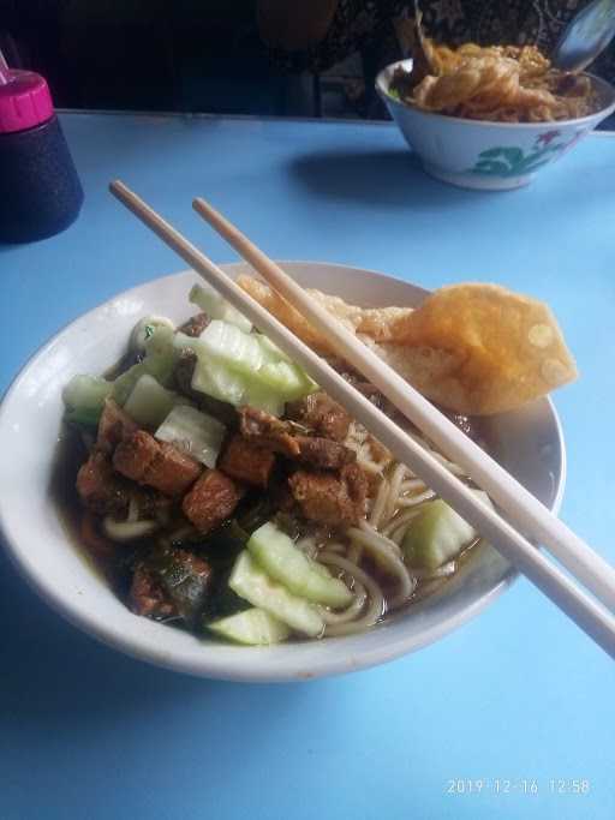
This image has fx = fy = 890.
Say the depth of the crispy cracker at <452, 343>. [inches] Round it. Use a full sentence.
The crispy cracker at <452, 343> lies at roughly 13 inches from the camera.
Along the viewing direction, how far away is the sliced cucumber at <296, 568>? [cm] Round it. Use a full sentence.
From the viewpoint of this photo, the sliced cucumber at <296, 568> is 27 centimetres away.
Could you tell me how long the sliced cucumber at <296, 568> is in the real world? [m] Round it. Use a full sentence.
End to end, the sliced cucumber at <296, 568> spans about 0.04 metres.
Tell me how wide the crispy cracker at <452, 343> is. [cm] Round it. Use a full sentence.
The real width of the crispy cracker at <452, 343> is roughly 4 centimetres.
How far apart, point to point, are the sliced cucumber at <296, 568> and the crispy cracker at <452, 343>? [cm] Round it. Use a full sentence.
The crispy cracker at <452, 343> lies at a distance from the sliced cucumber at <296, 568> of about 10 centimetres.
